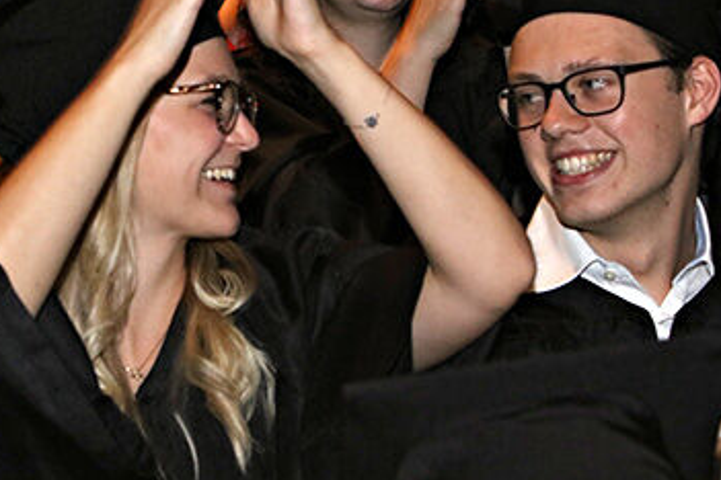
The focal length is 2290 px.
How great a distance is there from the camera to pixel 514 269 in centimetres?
355

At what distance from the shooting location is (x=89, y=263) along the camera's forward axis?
3.64 metres

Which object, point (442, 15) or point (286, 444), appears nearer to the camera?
point (286, 444)

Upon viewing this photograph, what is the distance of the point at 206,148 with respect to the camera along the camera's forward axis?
12.0ft

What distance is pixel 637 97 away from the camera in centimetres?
393

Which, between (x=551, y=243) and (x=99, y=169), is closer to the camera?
(x=99, y=169)

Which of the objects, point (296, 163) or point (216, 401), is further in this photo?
point (296, 163)

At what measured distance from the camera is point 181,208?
12.0ft

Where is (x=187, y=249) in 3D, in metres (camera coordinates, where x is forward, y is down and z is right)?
(3.78, 0.02, -0.29)

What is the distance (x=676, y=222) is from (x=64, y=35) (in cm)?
111

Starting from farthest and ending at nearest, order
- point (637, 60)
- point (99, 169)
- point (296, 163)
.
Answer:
point (296, 163), point (637, 60), point (99, 169)

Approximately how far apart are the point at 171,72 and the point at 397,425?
103 centimetres

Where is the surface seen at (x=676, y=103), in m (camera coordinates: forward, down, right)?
(3.99, -0.24, 0.54)

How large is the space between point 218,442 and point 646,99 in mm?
959

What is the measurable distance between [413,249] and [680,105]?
593 millimetres

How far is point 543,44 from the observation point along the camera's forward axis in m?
3.99

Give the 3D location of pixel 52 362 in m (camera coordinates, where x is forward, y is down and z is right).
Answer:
(3.37, 0.18, -0.45)

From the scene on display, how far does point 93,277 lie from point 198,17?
0.46 meters

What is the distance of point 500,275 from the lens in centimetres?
354

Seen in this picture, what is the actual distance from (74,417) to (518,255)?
0.73 metres

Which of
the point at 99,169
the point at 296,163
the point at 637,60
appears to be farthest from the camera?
the point at 296,163

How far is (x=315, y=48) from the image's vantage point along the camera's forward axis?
138 inches

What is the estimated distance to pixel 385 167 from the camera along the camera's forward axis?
11.5 feet
